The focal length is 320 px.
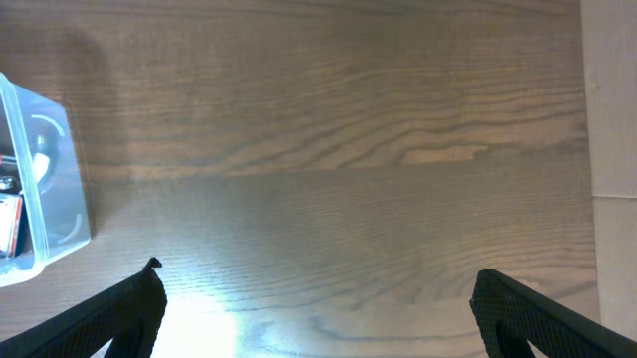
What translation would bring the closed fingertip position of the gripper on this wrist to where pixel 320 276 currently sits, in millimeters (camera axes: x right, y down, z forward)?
(7, 88, 304)

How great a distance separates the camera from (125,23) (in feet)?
1.219

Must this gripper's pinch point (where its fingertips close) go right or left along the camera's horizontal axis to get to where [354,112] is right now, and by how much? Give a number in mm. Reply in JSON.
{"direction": "right", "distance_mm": 49}

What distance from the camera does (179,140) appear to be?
379 mm

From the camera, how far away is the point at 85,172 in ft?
1.202

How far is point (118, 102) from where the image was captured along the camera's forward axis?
1.216 feet

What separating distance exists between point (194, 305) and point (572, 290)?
0.502 meters

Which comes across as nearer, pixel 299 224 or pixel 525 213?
pixel 299 224

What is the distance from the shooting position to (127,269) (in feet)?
1.219

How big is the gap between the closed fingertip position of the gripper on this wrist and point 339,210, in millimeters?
309

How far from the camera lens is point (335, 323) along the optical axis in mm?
401

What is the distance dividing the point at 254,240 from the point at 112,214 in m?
0.164

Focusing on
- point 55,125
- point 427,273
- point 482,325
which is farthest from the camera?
point 427,273

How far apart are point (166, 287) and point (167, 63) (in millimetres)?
264

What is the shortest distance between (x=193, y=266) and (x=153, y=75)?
22.9 cm

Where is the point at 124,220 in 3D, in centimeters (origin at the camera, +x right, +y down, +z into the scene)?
(-22.0, 4.9, 37.1)

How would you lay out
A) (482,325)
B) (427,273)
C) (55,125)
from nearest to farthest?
1. (482,325)
2. (55,125)
3. (427,273)

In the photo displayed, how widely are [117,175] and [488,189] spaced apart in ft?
1.511

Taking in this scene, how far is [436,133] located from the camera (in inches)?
16.42

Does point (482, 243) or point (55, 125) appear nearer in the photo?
point (55, 125)

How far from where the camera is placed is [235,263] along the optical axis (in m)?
0.386

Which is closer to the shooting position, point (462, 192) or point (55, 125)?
point (55, 125)

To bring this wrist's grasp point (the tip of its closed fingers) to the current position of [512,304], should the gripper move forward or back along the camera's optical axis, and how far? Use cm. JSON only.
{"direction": "back", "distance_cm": 1.7}

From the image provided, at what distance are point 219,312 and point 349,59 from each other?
34.8cm

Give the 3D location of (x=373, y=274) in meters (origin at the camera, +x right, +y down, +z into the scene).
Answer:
(0.073, 0.123, 0.407)

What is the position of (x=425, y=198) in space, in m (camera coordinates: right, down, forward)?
(0.141, 0.027, 0.415)

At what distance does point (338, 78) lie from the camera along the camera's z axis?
15.82 inches
